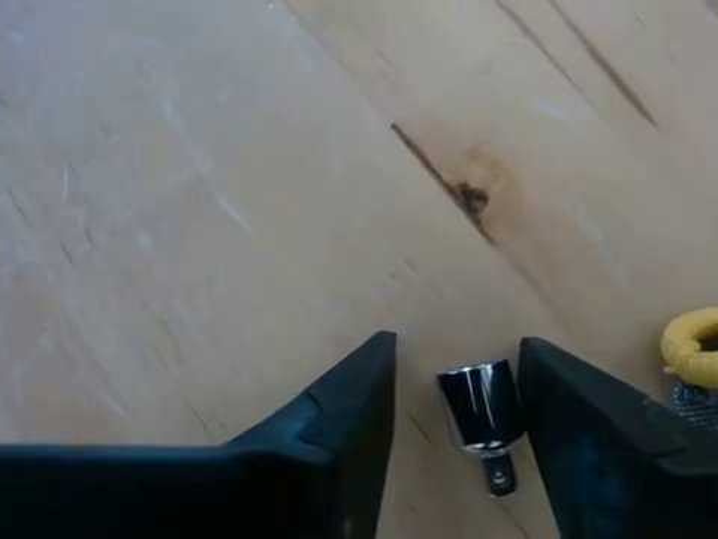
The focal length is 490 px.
point-to-point distance the surface at (394,469)–the surface at (0,385)	80 mm
small silver socket (x, y)	(477,412)
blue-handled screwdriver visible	no
